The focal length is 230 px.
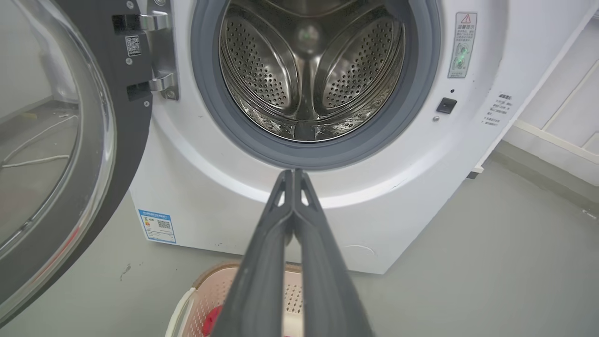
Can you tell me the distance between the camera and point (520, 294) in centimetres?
65.3

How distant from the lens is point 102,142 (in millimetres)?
189

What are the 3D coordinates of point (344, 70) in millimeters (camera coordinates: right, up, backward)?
(138, 271, -681)

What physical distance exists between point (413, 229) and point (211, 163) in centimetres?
43.2

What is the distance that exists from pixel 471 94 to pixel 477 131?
5.9cm

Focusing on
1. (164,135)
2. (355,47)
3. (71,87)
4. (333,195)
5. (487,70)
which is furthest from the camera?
(355,47)

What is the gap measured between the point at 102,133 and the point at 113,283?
48.5cm

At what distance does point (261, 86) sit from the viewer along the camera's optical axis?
28.54 inches

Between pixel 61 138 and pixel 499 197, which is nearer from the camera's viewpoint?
pixel 61 138

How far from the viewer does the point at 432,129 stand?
0.365m

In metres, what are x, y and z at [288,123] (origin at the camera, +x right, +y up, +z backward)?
(-0.029, 0.130, -0.773)

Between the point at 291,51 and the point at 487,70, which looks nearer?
the point at 487,70

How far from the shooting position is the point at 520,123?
133.7 centimetres

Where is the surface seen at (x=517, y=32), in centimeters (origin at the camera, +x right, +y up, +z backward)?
(26.6, 15.7, -26.2)

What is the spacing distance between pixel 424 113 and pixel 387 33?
0.391 m

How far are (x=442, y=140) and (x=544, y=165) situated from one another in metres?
1.649

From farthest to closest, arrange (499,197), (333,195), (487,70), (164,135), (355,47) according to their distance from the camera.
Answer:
(499,197) > (355,47) > (333,195) > (164,135) > (487,70)

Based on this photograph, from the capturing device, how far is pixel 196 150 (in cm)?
40.8

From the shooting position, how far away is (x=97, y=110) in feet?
0.603

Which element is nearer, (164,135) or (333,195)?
(164,135)

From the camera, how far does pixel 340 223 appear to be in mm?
481

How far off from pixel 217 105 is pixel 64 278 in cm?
52.8

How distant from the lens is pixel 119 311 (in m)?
0.454
